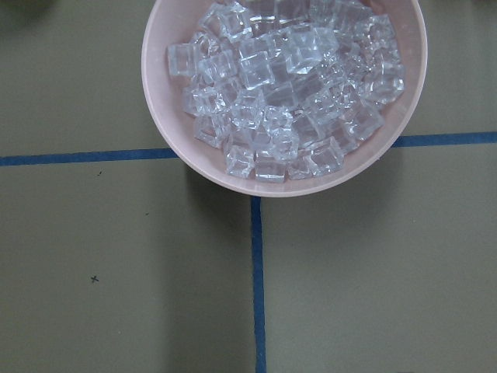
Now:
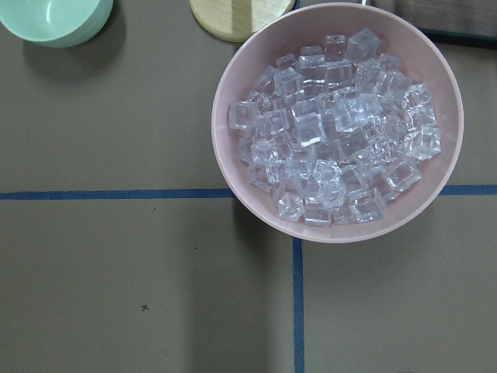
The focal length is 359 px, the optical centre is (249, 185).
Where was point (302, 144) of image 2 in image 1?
[248, 88]
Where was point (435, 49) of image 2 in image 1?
out of view
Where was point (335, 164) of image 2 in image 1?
[286, 110]
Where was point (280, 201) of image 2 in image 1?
[228, 156]
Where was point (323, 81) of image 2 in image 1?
[273, 17]
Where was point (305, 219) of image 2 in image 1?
[256, 175]
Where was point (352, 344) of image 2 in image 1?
[315, 310]
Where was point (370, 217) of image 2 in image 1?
[328, 170]
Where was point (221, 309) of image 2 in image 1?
[176, 278]
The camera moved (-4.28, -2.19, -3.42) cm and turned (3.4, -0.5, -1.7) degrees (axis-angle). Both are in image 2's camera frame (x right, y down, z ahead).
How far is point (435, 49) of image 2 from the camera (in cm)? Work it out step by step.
In image 1: out of view, so can't triangulate
Depth by eye ≈ 29.7 cm
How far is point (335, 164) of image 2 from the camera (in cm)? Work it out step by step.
In image 1: (286, 110)
Lens distortion: small
Without the rotation = (286, 110) rotated by (-3.4, 0.5, 1.7) degrees = (291, 133)
Parallax in x = 291 - 335 = -44 px
Pixels from centre = 291 - 249 = 42 px
Depth = (focal length · move right - pixels from centre · move ahead) / parallax = (359 · (-4.28) - 42 · (-3.42)) / (-44) = (-1536.52 - (-143.64)) / (-44) = -1392.88 / (-44) = 31.7 cm
